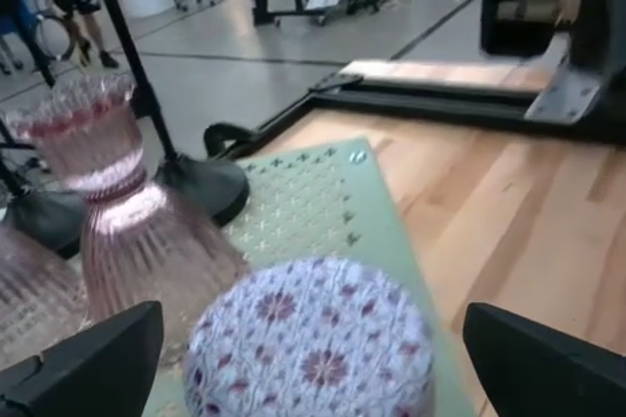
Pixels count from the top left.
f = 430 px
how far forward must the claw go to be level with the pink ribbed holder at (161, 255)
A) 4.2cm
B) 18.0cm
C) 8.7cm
A
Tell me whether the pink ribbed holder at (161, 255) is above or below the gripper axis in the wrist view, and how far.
0.1cm up.
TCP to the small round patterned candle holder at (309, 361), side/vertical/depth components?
0.3cm to the left / 0.3cm down / 1.4cm back.
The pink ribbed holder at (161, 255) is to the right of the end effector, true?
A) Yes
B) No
B
